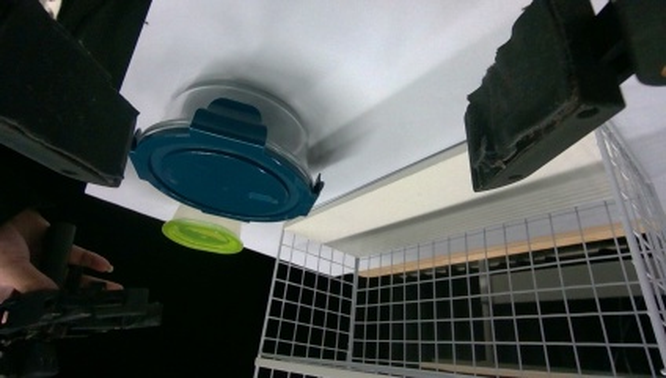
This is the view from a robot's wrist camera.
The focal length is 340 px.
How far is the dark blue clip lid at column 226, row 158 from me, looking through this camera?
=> 9.6 in.
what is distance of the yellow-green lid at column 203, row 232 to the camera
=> 17.0 in.
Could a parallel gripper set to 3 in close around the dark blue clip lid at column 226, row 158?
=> No.
